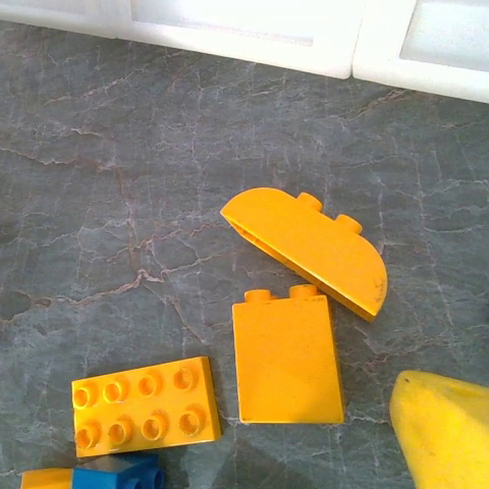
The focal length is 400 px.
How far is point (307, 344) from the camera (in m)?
0.126
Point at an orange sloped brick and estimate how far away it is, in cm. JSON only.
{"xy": [286, 357], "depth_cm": 12.7}
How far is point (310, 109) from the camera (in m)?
0.181
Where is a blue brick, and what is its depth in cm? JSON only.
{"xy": [115, 474], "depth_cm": 13.8}
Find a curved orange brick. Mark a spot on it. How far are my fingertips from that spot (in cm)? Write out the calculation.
Where the fingertips would meet: pixel (192, 390), depth ≈ 9.3 cm
Curved orange brick: pixel (309, 250), depth ≈ 13.3 cm
Forward = object depth - fingertip depth = 13.3 - 9.3 = 4.0 cm
Right of the fingertips ≈ 3.9 cm
Down from the fingertips ≈ -3.2 cm
Total distance = sqrt(forward^2 + right^2 + down^2) = sqrt(4.0^2 + 3.9^2 + (-3.2)^2) = 6.4 cm
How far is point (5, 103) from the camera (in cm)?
26.5
